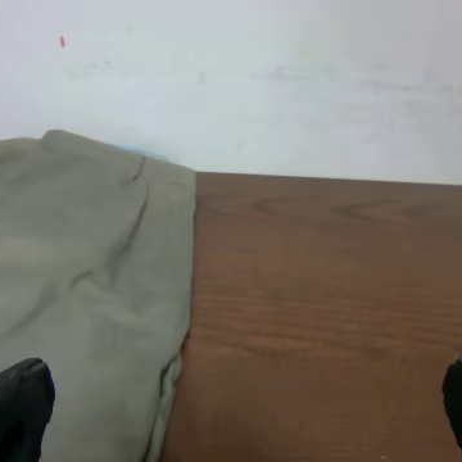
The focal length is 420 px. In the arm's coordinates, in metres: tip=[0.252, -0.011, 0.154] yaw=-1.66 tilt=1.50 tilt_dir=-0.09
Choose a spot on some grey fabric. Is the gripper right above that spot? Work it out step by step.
Grey fabric: at (23, 263)
Going straight down, the gripper lands: below the image
Gap right in the image ~ -0.164 m
Gap up in the image ~ 0.194 m
Image right, in the arm's axes = (cos(yaw), sin(yaw)) = (cos(-1.66), sin(-1.66)) = (-0.089, -0.996)
Image up, in the arm's axes = (-sin(yaw), cos(yaw)) = (0.996, -0.089)
Move = gap right * image right + gap up * image up = -0.164 * (-0.089, -0.996) + 0.194 * (0.996, -0.089) = (0.208, 0.146) m
New position = tip + move = (0.252, -0.011) + (0.208, 0.146) = (0.460, 0.135) m
Distance to move = sqrt(0.208**2 + 0.146**2) = 0.254 m
Lined up (within 0.02 m)? 0.254 >= 0.02, so no
